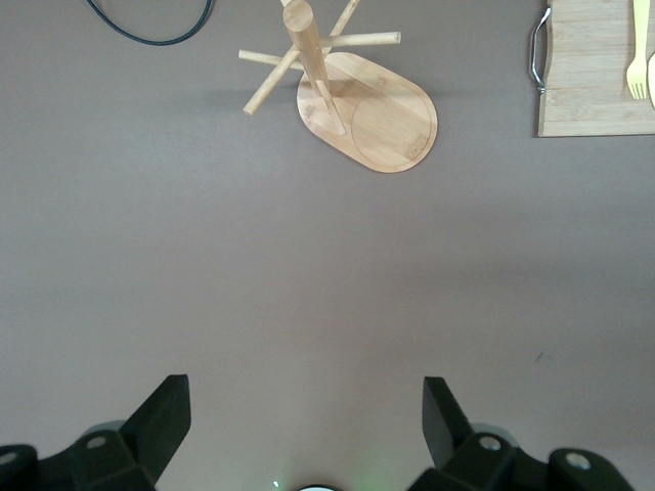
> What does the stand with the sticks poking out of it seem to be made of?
It seems to be made of light-coloured wood.
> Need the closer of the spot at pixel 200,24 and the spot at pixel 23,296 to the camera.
the spot at pixel 200,24
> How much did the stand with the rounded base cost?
The photo can't tell me what it cost.
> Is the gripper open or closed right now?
It's open.
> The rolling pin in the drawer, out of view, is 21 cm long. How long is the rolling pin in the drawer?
21 cm
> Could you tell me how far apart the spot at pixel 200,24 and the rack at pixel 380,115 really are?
About 12 inches, straight-line.
